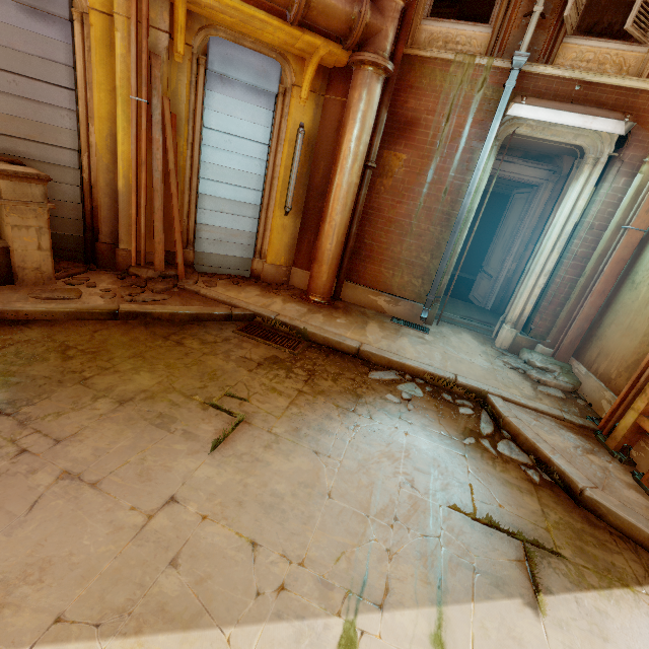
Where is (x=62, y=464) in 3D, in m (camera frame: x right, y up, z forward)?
(-1.99, -1.07, 2.47)

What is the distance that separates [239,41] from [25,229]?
170 inches

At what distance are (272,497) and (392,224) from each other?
17.3ft

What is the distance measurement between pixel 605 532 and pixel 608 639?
1.12 metres

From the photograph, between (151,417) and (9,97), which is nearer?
(151,417)

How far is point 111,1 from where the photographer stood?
4.48 m

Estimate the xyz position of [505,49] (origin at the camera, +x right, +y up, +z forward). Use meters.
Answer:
(2.84, 4.32, 5.09)

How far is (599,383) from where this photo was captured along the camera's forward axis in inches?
198

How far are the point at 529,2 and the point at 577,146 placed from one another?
105 inches

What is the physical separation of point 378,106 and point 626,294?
16.8 feet

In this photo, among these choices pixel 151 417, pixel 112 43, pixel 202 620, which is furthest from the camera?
pixel 112 43

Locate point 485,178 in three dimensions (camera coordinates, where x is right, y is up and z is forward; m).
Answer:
(2.88, 2.61, 5.82)

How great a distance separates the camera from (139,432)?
2902mm

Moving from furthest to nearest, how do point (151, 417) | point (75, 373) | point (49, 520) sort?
point (75, 373), point (151, 417), point (49, 520)

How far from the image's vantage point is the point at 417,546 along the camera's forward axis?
99.0 inches

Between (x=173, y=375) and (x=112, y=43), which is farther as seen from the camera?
(x=112, y=43)

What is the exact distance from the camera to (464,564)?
2.47 m

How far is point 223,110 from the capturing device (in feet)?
18.6

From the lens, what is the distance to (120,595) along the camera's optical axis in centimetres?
184

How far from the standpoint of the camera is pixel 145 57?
4.55 m

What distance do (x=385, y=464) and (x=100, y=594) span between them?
7.64ft

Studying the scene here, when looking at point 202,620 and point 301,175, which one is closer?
point 202,620

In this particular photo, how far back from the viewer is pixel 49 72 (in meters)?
4.74
